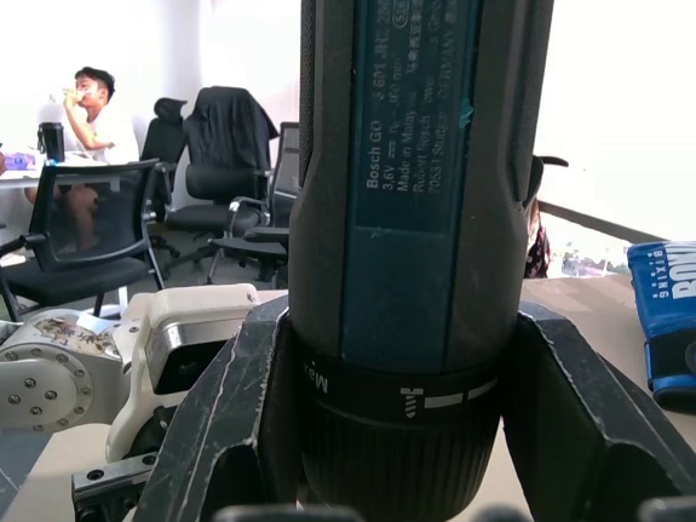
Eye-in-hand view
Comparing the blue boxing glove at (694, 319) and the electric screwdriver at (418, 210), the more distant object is the blue boxing glove.
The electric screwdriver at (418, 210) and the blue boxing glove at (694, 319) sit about 55 cm from each other.
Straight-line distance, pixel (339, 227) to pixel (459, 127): 2 cm.
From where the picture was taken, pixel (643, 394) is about 6 cm away.
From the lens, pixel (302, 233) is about 7 cm away.
